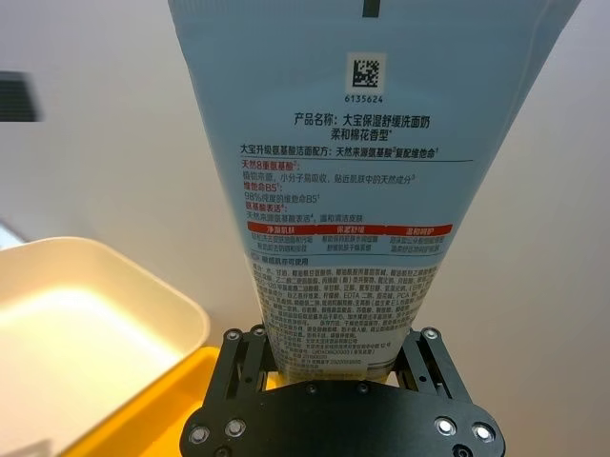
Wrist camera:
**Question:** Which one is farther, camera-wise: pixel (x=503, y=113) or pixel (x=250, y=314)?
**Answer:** pixel (x=250, y=314)

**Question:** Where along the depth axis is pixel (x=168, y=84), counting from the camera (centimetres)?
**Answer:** 36.3cm

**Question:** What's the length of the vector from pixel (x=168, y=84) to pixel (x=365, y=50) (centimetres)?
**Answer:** 34.5cm

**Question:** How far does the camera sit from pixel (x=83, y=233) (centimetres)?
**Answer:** 48.5cm

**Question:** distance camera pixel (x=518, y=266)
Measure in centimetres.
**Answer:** 26.0cm

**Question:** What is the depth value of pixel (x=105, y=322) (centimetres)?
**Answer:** 45.8cm

